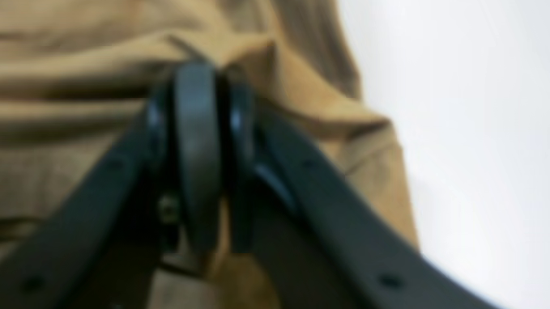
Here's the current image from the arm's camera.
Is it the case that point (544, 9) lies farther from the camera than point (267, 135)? yes
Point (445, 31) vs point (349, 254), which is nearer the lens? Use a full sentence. Between point (445, 31) and point (349, 254), the lens is nearest to point (349, 254).
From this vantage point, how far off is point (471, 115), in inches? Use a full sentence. The distance from the camera to point (471, 115) is 6.5 inches.
